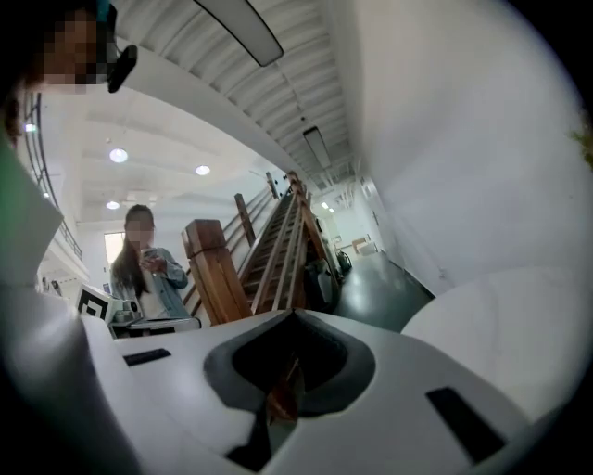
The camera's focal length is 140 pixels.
Looking at this photo, what's the depth of the spot at pixel [177, 150]?
A) 171 centimetres
B) 116 centimetres
C) 78 centimetres
A) 171 centimetres
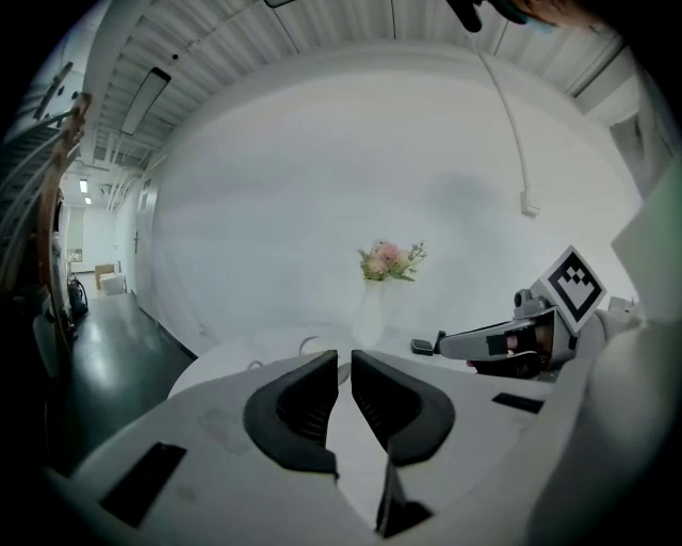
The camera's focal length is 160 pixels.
Looking at this photo, what's the depth of the spot at pixel [280, 183]?
A) 66 centimetres
B) 16 centimetres
C) 33 centimetres
A) 66 centimetres
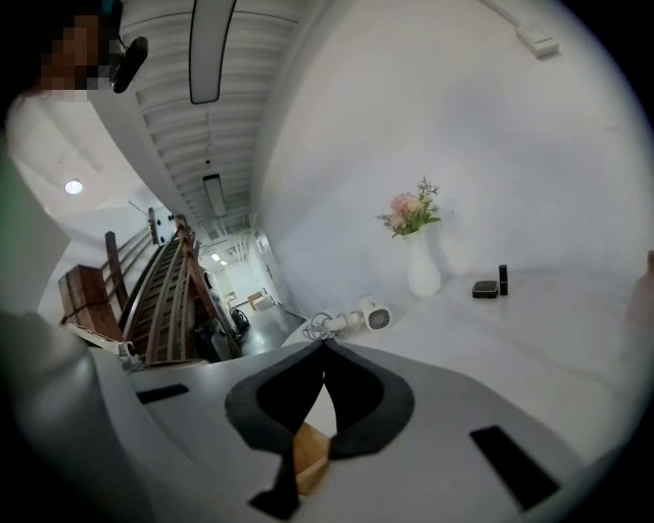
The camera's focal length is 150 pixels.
Looking at this photo, what's the depth of the spot at pixel [342, 268]?
A) 102 centimetres
B) 215 centimetres
A) 102 centimetres
